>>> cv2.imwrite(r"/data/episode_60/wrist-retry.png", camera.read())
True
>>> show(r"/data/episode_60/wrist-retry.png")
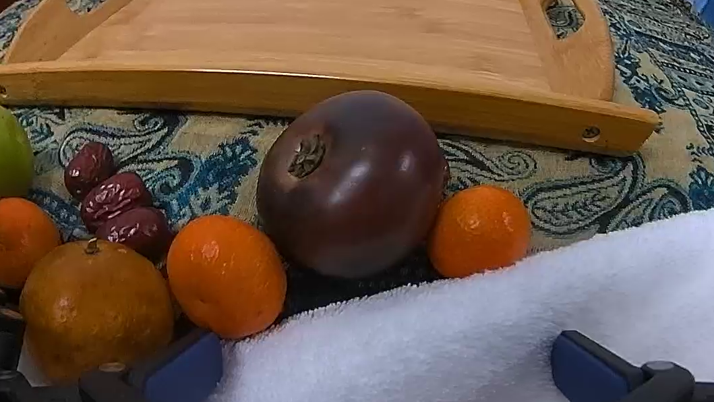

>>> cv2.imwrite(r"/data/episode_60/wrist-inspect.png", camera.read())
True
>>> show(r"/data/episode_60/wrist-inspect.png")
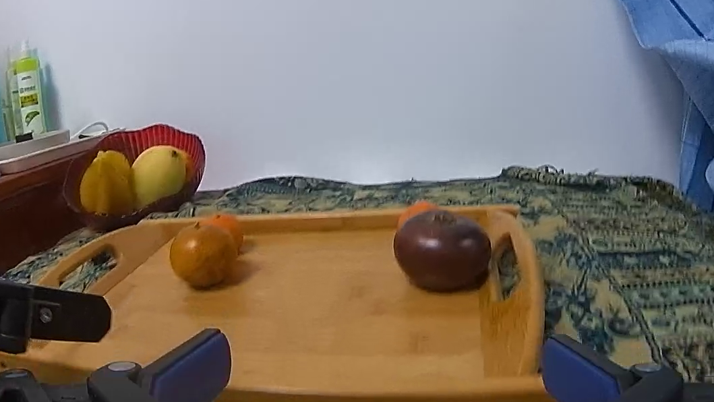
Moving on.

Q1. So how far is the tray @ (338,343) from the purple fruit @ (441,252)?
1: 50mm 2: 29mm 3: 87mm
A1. 3

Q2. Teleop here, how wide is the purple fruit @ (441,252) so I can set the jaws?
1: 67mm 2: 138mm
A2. 1

